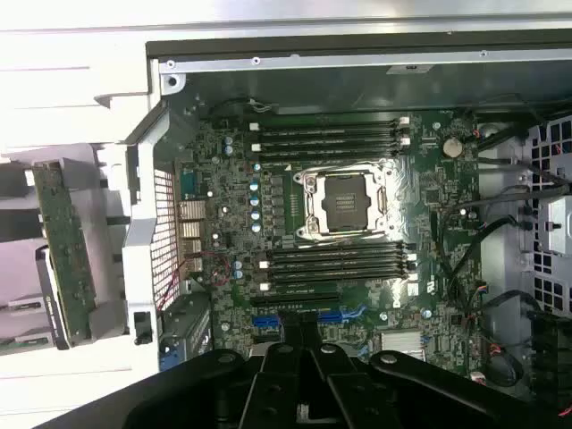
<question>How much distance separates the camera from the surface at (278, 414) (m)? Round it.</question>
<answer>0.07 m.</answer>
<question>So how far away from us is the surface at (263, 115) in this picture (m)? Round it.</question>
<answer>0.35 m.</answer>
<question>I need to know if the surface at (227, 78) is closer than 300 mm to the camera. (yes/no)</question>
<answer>Yes.</answer>
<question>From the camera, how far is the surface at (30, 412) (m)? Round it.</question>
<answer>0.38 m.</answer>
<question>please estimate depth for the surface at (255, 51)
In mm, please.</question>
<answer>207 mm.</answer>
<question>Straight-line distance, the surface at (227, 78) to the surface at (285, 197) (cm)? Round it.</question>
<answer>16 cm.</answer>
